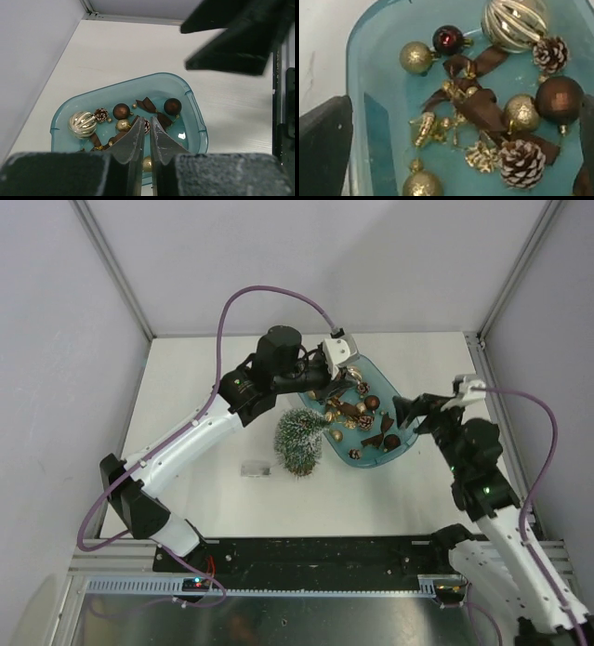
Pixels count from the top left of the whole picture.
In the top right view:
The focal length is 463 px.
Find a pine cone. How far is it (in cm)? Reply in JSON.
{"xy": [522, 163], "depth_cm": 40.0}
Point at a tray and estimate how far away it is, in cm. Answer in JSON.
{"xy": [360, 40], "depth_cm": 50.2}
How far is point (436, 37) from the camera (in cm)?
53.6
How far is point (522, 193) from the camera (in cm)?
42.8
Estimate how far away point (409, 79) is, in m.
0.55
